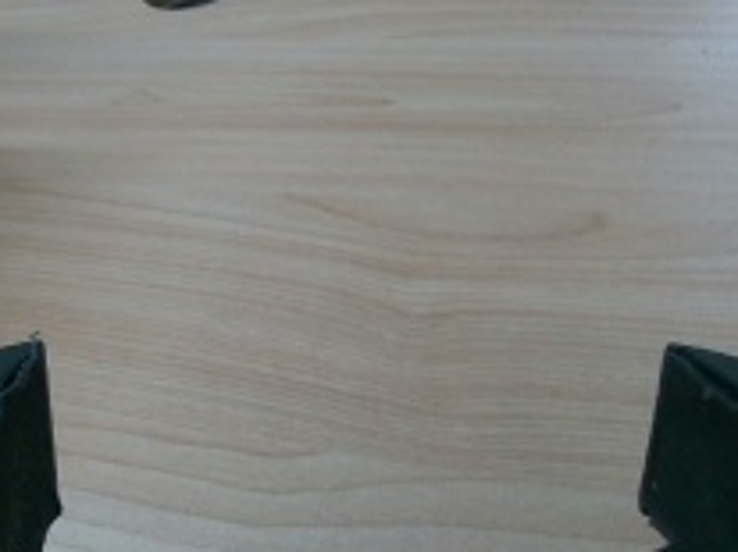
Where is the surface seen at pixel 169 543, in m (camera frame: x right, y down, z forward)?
(-0.046, 0.062, 0.172)

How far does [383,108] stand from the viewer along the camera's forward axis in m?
0.291

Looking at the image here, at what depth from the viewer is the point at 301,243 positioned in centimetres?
24.2

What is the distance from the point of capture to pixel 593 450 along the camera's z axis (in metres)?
0.185

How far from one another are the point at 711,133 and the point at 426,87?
0.098m

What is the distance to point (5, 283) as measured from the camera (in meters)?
0.237

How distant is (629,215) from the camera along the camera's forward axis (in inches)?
9.51

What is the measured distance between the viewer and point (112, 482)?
0.184 m

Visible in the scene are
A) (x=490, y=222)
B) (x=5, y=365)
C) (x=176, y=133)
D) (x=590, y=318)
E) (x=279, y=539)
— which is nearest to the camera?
(x=5, y=365)

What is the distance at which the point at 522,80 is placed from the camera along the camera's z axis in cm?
29.7

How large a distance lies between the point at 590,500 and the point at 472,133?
0.142m

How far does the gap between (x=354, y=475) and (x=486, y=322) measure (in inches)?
2.32

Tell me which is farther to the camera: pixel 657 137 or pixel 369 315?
pixel 657 137

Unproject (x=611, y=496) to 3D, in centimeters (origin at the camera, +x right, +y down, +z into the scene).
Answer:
(5.4, 5.0, 17.7)

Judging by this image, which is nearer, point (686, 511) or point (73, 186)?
point (686, 511)

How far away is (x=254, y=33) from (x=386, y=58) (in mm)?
64

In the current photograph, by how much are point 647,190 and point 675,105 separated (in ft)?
0.153

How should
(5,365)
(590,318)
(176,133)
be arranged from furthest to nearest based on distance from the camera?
(176,133) → (590,318) → (5,365)

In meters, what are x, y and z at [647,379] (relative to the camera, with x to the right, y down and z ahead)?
(0.068, 0.026, 0.200)

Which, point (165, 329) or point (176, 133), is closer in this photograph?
point (165, 329)

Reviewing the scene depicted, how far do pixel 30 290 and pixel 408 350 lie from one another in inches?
4.75

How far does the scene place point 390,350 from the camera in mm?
209

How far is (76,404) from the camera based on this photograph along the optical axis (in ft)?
0.662
